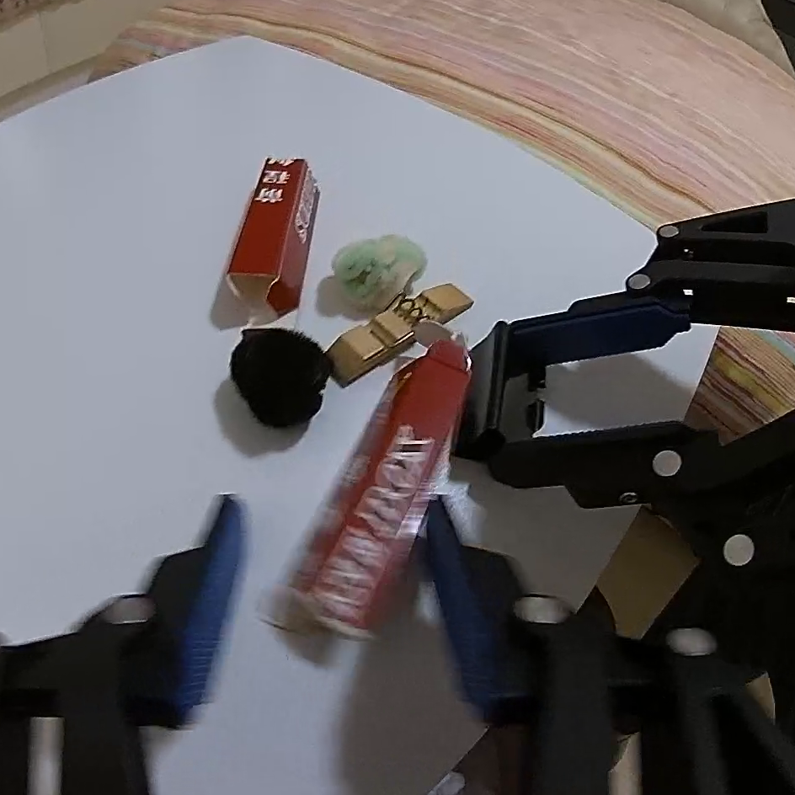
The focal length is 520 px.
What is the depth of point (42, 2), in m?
0.993
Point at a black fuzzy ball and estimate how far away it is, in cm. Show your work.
Pixel: (278, 368)
Endpoints: (264, 424), (290, 329)
Span in pixels = sqrt((290 - 264)^2 + (424 - 329)^2) = 98 px
Real span: about 2.7 cm
Depth = focal length * real span / span in pixels = 520 * 2.7 / 98 = 14.3 cm
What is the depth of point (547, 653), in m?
0.065
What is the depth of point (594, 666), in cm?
6.0
